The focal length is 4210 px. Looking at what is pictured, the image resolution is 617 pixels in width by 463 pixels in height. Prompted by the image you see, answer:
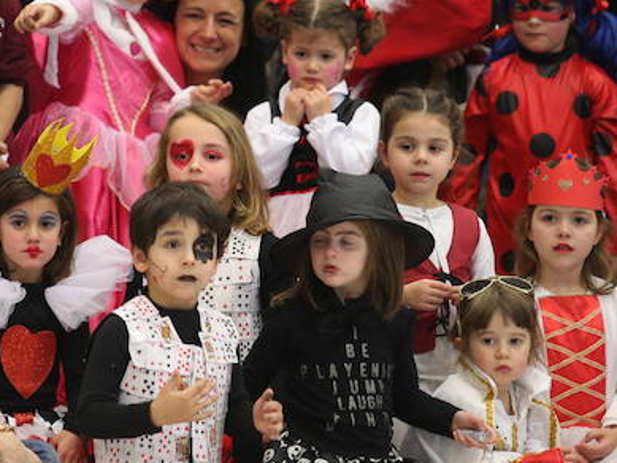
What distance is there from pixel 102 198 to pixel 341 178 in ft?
5.03

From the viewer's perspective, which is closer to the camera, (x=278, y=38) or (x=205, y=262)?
(x=205, y=262)

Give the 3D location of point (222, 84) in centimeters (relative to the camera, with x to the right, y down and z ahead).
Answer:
(-28, -49, 1392)

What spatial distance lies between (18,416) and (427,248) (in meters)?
1.30

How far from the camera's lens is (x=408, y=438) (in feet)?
41.2

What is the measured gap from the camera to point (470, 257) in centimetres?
1340

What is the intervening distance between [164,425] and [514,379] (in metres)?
2.03

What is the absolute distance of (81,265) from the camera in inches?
491

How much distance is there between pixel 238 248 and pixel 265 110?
1114mm

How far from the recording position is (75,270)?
40.9 ft

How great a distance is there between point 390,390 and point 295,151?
1.59m

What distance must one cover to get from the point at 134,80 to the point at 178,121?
1.14 m

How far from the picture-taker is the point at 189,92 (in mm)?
13848

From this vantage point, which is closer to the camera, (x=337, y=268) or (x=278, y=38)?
(x=337, y=268)

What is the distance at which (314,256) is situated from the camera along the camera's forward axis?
12.1 metres

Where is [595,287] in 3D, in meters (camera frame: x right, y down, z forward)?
(0.91, 0.18, 13.34)

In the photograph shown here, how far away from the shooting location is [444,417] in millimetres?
12107

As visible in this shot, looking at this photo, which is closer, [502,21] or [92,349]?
[92,349]

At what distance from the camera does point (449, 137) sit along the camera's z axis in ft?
44.1

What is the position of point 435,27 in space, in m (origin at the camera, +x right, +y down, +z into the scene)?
(0.44, -0.71, 14.65)

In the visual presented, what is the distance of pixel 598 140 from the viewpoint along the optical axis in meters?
14.4
